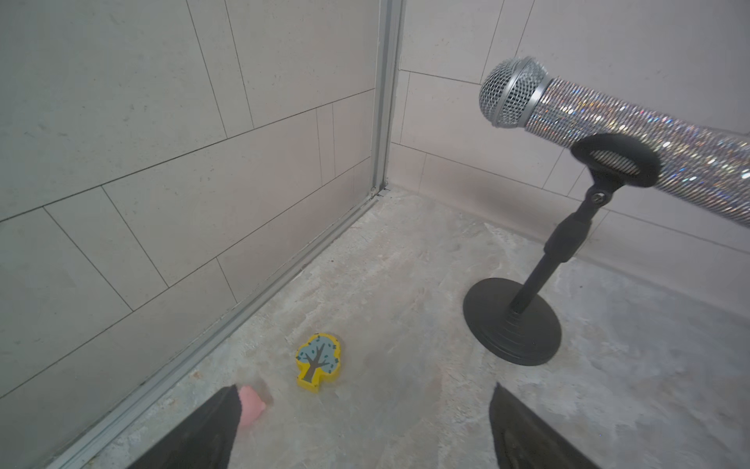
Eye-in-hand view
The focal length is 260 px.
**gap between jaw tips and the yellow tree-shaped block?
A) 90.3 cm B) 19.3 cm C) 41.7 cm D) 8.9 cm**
B

